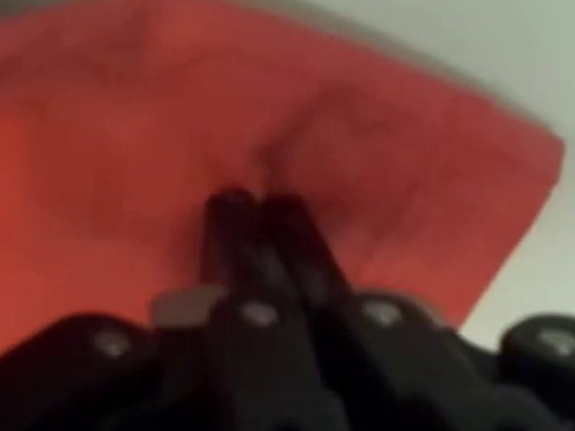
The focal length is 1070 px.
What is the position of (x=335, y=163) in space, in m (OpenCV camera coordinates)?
(0.007, -0.008, 0.169)

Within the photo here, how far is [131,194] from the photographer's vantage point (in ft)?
0.533

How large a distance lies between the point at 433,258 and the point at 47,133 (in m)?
0.063

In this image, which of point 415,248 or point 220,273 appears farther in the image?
point 415,248

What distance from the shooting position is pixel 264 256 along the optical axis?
149mm

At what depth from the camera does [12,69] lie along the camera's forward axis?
154 millimetres

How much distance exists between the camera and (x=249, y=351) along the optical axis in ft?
0.397

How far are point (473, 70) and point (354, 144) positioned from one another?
0.070 ft

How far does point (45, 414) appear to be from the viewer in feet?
0.349

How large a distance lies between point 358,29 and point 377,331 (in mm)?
56

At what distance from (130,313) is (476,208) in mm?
56

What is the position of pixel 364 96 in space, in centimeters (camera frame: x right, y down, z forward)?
(1.1, -1.8, 16.7)

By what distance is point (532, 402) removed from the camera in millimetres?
111

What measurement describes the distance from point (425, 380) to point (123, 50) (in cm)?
6.9

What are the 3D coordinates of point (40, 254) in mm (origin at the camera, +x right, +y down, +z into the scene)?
(-37, 6, 160)

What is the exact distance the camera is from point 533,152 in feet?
0.575

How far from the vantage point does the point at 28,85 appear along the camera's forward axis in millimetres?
154

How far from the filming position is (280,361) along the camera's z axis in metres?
0.118

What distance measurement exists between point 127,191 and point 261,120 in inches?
0.91
